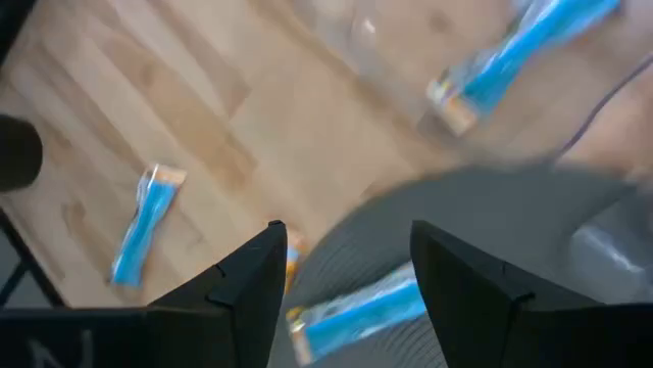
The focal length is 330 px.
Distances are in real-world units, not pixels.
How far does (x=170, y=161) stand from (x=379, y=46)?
213 mm

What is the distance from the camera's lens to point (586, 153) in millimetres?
210

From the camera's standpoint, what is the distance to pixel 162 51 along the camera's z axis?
1.031ft

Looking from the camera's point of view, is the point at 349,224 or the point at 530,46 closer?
the point at 530,46

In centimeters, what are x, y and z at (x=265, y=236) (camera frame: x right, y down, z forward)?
(-1.7, 1.5, 9.4)

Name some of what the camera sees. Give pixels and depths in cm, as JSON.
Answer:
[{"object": "light blue bar", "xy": [356, 306], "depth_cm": 25.0}]

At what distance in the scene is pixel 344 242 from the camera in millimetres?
261

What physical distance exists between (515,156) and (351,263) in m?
0.139

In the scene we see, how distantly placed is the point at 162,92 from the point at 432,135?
0.249 metres

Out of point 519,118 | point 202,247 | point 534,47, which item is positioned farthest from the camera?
point 202,247

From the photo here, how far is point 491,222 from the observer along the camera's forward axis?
22.8 centimetres

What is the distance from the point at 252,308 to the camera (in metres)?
0.069

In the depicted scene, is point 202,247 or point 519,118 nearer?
point 519,118

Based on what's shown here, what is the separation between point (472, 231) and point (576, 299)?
0.584 feet

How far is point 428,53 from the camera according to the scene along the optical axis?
0.240 meters

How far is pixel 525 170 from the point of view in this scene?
0.726 ft

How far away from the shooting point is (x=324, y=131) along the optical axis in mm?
265

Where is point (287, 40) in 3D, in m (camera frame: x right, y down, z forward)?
(-0.032, -0.118, 0.274)
